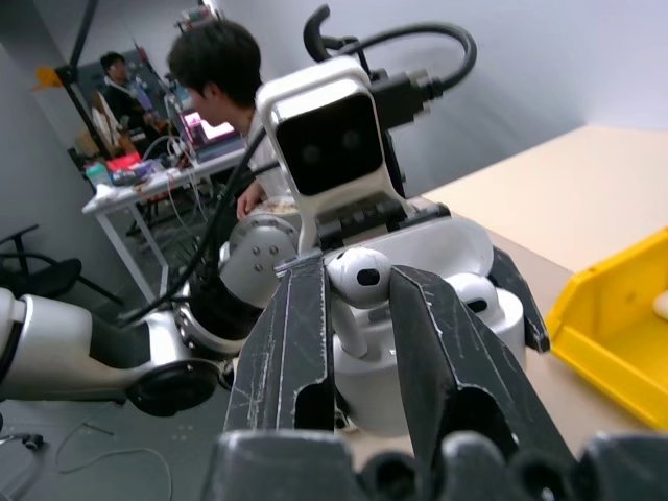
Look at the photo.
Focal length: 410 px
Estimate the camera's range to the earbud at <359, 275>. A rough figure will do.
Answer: 104 mm
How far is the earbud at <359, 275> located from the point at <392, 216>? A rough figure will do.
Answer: 66 mm
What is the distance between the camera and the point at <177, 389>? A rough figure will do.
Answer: 295 mm
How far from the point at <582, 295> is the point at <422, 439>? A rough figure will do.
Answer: 301 mm
